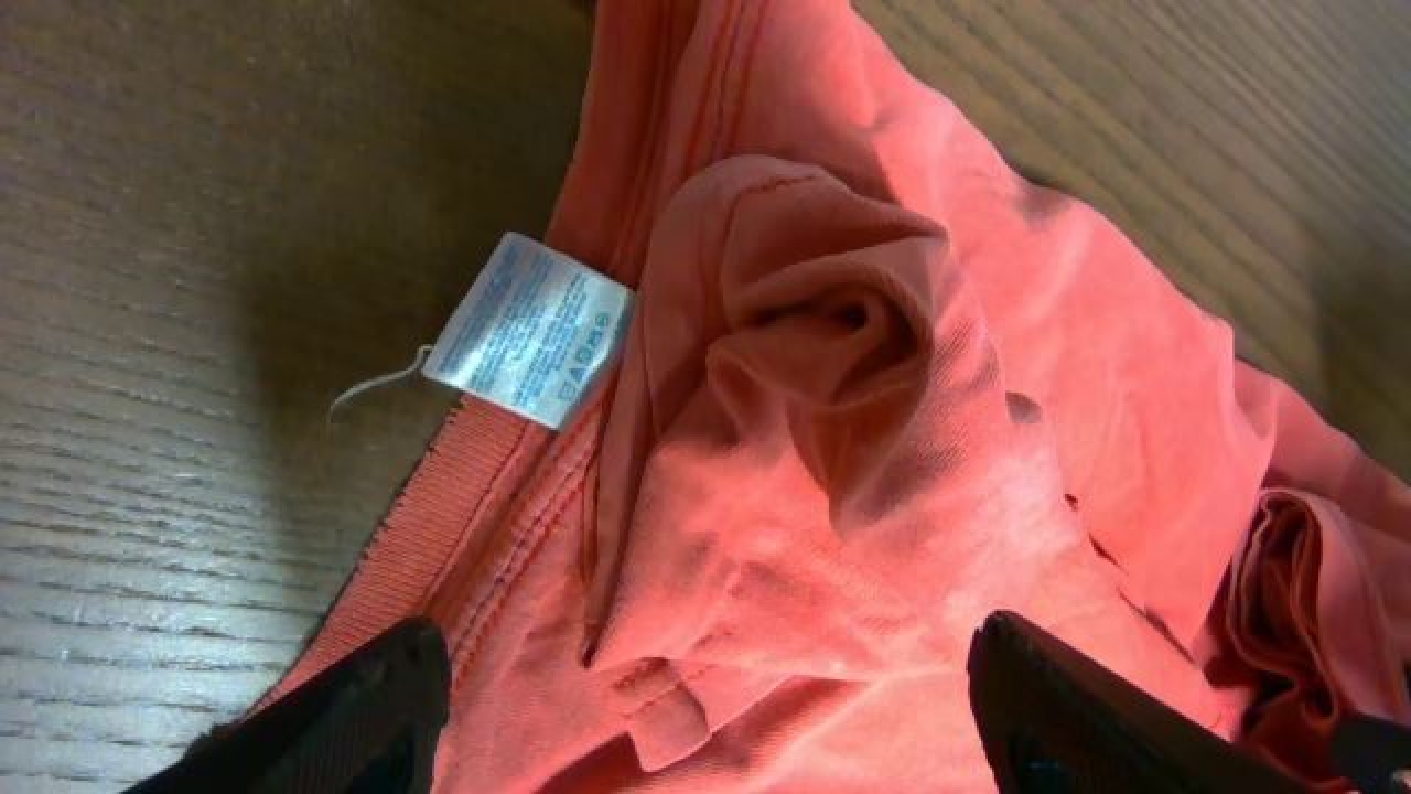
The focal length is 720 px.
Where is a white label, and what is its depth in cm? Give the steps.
Position in the image: (536, 329)
Opposite edges: (495, 403), (571, 261)
Apparent span = sqrt((571 - 495)**2 + (403 - 261)**2) = 161 px
Actual span ~ 3.1 cm
Depth = focal length * actual span / apparent span = 720 * 3.1 / 161 = 13.9 cm
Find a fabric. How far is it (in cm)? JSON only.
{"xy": [929, 426], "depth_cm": 13.1}
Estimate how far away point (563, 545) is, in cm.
14.4
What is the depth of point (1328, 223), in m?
0.264
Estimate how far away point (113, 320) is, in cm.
12.0
